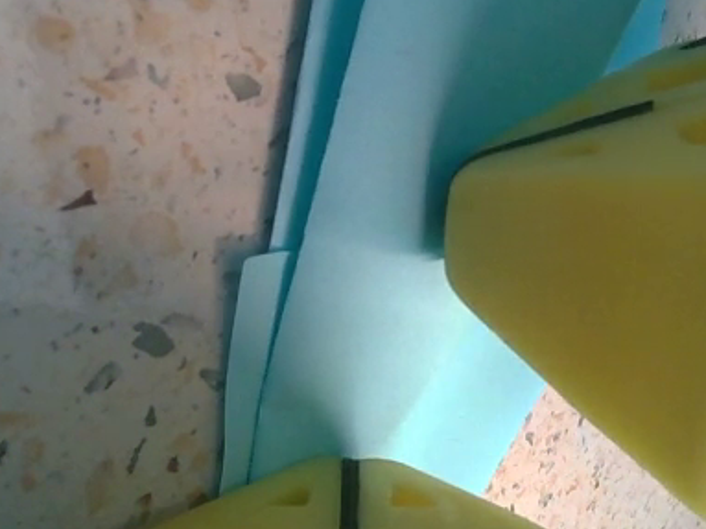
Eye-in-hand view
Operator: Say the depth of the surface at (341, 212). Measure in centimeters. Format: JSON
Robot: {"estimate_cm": 8.2}
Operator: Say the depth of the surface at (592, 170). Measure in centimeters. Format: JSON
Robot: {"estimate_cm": 6.4}
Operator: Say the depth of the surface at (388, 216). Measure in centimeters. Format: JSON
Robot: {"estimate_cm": 8.5}
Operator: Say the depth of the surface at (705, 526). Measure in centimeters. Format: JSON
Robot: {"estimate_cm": 27.6}
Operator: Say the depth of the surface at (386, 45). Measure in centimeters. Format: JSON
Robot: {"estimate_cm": 7.8}
